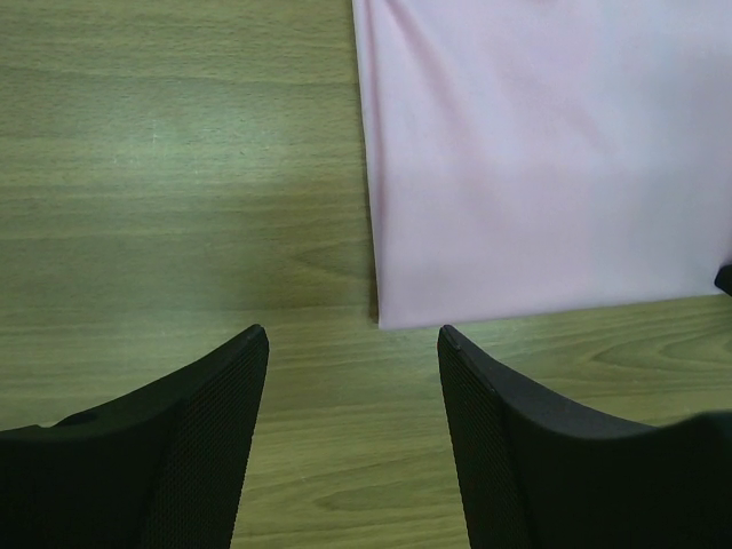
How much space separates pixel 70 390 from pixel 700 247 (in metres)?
0.340

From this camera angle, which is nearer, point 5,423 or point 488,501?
point 488,501

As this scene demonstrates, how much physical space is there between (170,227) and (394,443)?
0.159 metres

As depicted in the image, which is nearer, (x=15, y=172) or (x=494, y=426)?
(x=494, y=426)

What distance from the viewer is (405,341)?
0.233 m

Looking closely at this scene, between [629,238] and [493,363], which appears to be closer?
[493,363]

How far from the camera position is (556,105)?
21.8 cm

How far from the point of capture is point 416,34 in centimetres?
20.2

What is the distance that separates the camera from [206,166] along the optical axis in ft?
0.655

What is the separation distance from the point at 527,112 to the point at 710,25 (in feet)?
0.356

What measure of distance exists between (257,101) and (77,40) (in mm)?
75

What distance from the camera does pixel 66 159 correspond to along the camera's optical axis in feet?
0.622

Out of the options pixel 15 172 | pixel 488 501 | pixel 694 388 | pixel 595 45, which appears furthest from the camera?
pixel 694 388

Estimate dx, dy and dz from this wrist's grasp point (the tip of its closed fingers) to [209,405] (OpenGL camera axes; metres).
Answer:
(-0.028, -0.008, 0.054)

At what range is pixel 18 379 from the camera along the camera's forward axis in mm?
204

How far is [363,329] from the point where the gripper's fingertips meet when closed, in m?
0.079

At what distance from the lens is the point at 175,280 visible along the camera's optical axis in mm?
207

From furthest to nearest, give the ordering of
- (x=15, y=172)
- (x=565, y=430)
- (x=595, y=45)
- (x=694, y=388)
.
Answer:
(x=694, y=388) → (x=595, y=45) → (x=15, y=172) → (x=565, y=430)

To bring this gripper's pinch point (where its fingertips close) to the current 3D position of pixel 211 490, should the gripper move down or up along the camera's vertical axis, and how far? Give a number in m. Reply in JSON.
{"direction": "down", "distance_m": 0.027}

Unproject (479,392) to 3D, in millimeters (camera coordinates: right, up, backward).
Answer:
(23, -24, -94)

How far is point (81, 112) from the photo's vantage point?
187 millimetres

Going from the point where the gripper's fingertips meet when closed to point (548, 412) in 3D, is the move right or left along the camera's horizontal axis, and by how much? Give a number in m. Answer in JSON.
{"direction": "right", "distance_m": 0.038}

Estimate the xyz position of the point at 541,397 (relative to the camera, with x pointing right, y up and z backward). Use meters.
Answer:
(0.033, -0.023, -0.086)

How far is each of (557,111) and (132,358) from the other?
23.8cm

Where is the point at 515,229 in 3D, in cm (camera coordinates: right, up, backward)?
(7.4, 2.6, -22.7)

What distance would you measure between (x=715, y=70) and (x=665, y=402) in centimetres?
18.9

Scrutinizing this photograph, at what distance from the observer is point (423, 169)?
21.6 cm
